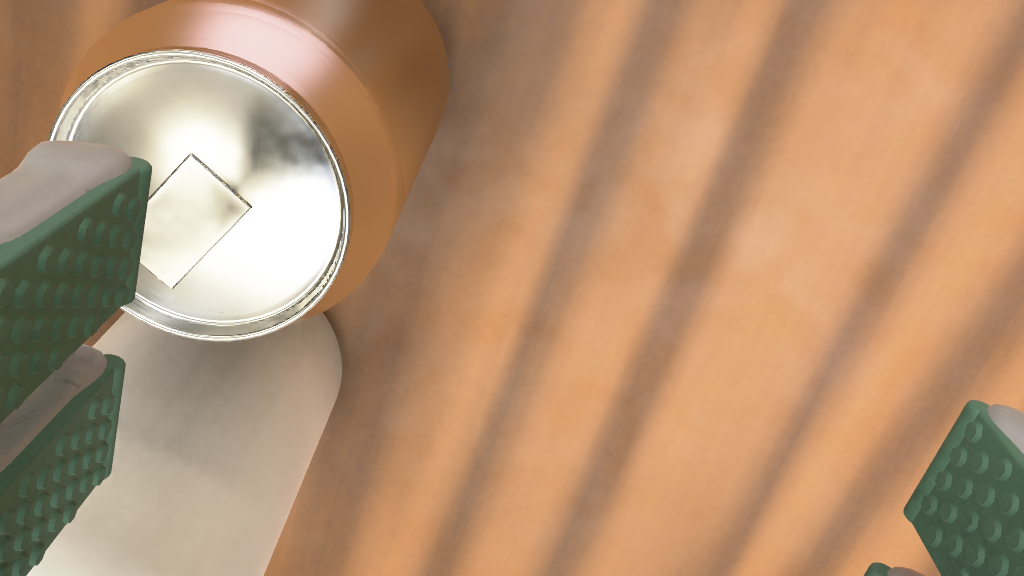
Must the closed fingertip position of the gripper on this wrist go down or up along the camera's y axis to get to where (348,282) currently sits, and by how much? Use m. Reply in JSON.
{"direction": "up", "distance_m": 0.022}

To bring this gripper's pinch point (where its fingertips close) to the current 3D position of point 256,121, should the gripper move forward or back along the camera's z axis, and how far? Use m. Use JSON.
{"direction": "forward", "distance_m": 0.027}

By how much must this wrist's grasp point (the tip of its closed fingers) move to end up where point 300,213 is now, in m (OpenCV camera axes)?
(-0.039, -0.034, 0.034)

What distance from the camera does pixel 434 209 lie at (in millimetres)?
292

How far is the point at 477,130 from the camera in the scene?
28.1 cm

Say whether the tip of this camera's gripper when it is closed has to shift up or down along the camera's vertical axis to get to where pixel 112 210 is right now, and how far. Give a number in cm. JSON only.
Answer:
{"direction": "up", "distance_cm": 3.0}

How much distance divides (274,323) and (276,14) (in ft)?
0.184

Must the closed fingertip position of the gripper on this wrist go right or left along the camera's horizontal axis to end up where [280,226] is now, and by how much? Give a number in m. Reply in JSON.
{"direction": "left", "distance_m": 0.043}

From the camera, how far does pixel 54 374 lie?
122mm

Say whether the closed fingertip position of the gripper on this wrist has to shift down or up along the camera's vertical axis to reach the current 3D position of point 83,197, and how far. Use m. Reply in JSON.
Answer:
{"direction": "up", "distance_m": 0.031}

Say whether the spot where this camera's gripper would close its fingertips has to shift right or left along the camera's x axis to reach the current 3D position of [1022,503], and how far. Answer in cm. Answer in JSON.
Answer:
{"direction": "right", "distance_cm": 6.0}

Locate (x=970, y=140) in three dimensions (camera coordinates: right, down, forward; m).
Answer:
(0.134, -0.043, 0.275)

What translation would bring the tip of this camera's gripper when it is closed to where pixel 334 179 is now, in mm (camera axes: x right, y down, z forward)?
(-33, -40, 32)

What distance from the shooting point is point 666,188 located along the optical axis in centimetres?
28.5

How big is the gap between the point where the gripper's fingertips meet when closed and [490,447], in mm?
197

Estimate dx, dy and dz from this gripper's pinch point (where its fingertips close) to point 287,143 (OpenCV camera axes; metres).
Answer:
(-0.040, -0.046, 0.029)

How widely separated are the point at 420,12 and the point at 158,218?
0.341 ft

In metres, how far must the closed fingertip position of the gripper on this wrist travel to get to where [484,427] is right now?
0.193

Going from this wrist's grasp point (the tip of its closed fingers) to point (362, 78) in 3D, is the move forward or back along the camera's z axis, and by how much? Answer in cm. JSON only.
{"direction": "forward", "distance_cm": 3.9}

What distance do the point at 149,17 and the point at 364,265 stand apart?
0.191 feet
